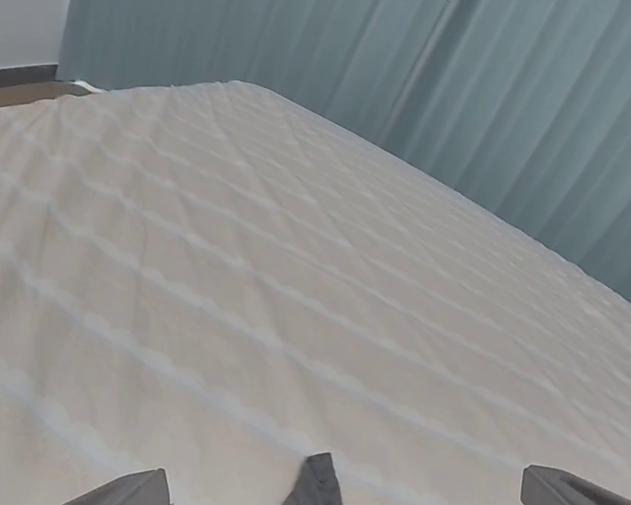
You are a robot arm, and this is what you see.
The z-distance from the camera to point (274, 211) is 20.4 inches.
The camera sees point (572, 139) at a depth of 46.7 inches.
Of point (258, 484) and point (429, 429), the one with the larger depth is point (429, 429).
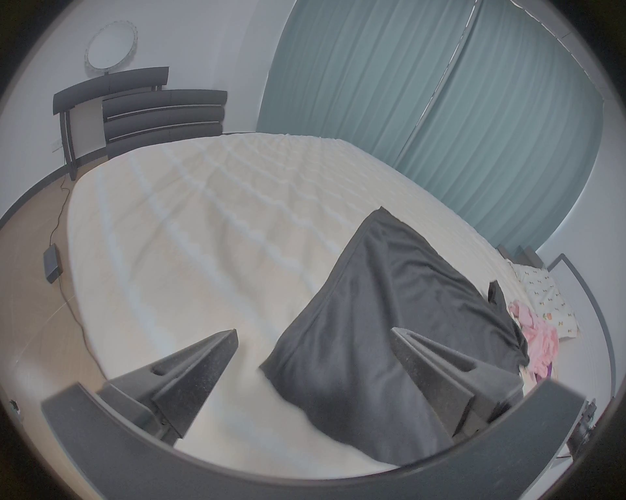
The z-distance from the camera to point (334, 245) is 9.8 inches.
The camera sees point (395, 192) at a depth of 23.6 inches.
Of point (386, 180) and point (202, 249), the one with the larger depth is point (386, 180).
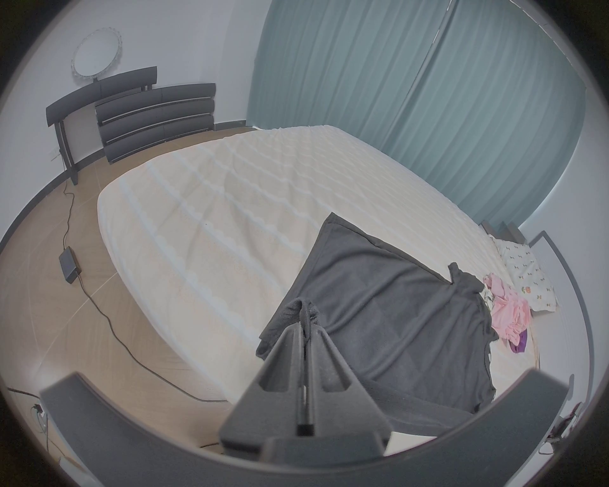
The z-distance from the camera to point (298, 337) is 3.1 inches.
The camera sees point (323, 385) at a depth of 2.0 inches.
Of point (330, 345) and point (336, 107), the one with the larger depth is point (336, 107).
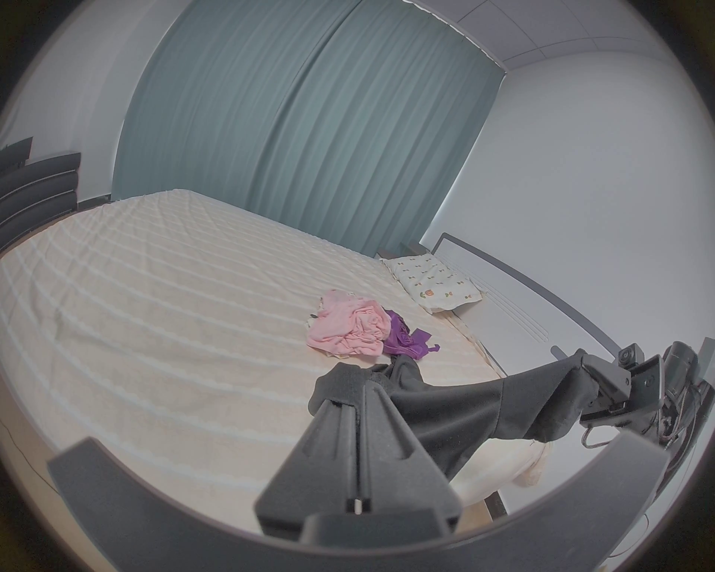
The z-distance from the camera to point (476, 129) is 52.8 inches.
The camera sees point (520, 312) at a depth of 30.5 inches.
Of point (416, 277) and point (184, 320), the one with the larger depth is point (416, 277).
